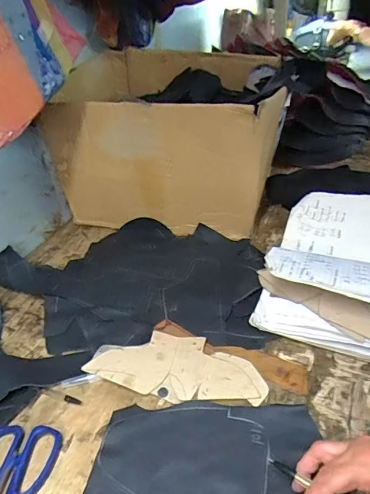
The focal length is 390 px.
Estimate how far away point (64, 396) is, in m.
0.46
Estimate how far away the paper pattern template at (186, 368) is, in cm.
48.3
